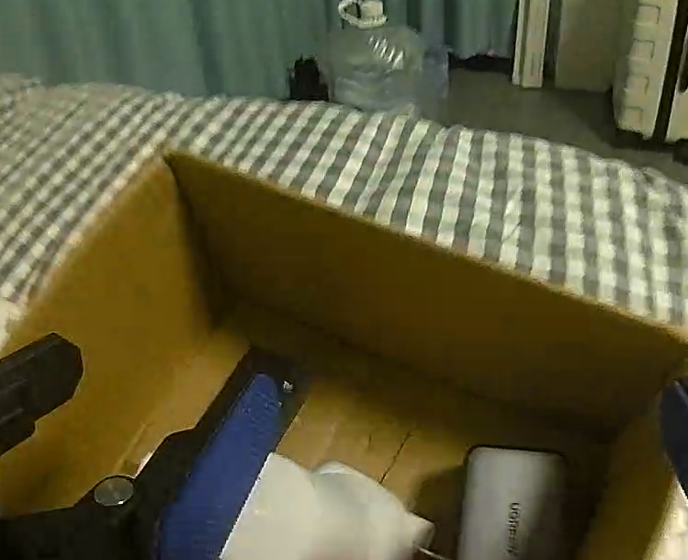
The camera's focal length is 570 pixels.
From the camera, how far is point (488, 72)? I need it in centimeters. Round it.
201

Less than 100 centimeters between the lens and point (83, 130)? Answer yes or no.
yes

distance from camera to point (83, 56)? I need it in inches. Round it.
45

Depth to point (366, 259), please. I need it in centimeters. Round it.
20

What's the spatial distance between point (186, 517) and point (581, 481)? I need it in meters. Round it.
0.19

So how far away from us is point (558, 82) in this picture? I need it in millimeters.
1886

